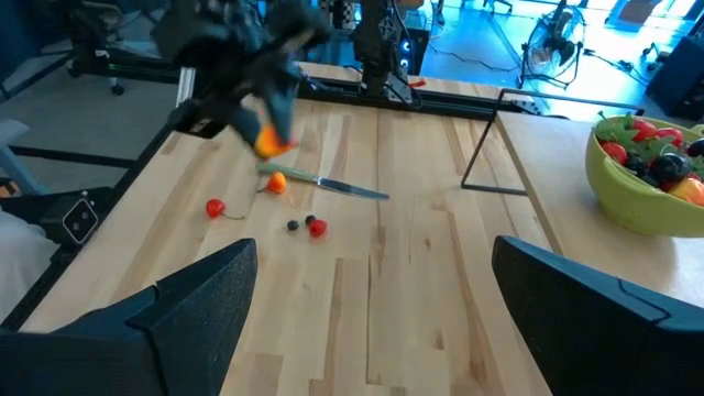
Question: how far is the hand from the green bowl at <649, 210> at the finger tips
A rough figure will do.
Answer: 31 centimetres

Question: how far is the hand from the red berry at <319, 226> at the finger tips
A rough figure will do.
Answer: 39 centimetres

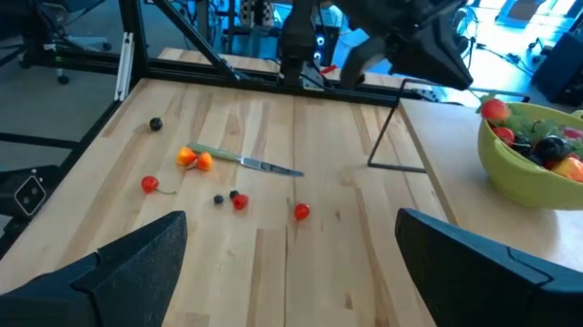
Question: how far is the hand from the bowl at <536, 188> at the finger tips
A rough figure will do.
Answer: 31 centimetres

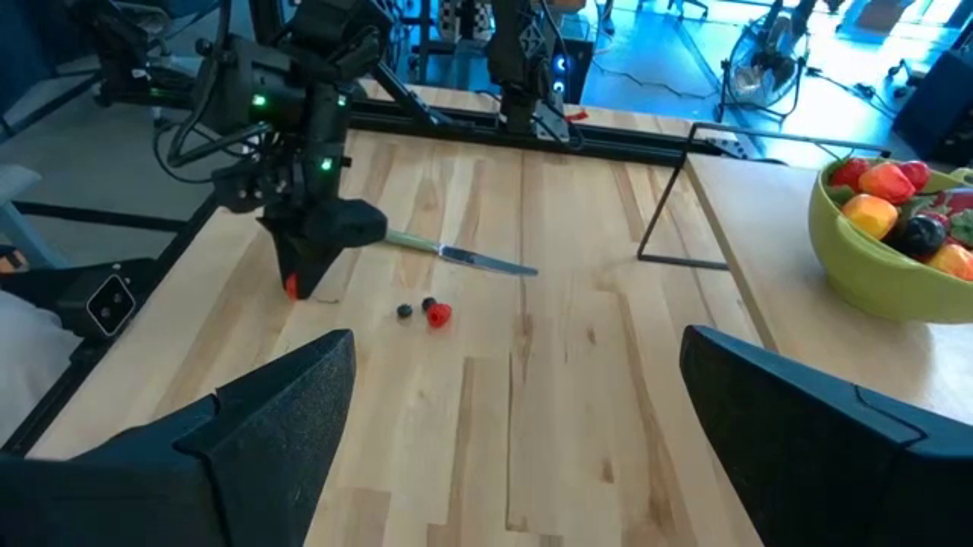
Question: how far is the hand from the green two-handled bowl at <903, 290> at the finger tips
A rough figure will do.
Answer: 31 centimetres

